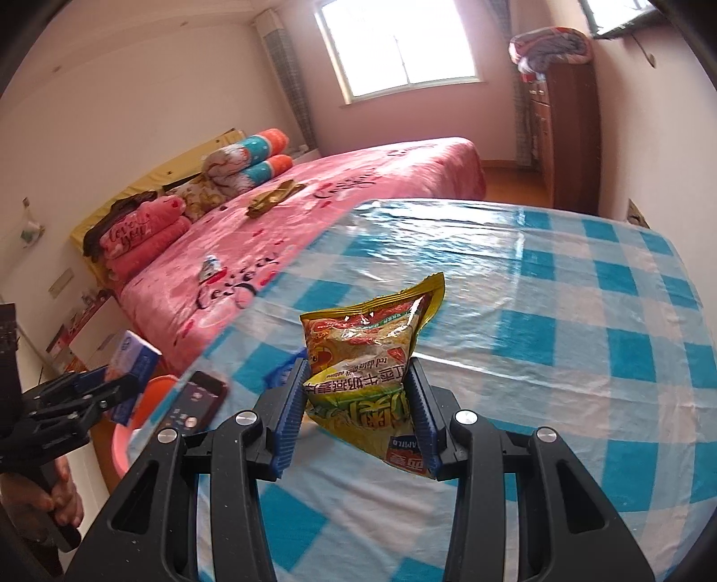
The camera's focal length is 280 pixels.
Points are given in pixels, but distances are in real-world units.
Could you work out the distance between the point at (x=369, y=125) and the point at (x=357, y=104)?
Approx. 0.27 meters.
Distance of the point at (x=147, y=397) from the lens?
Approx. 0.40 meters.
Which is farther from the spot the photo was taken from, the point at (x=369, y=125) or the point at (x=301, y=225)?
The point at (x=369, y=125).
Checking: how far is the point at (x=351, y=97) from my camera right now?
Approx. 2.44 meters.
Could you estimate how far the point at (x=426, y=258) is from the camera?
Approx. 0.34 meters.
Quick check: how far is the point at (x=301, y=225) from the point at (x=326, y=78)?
Approx. 2.61 meters.
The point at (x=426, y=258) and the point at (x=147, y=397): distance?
Approx. 0.57 meters.
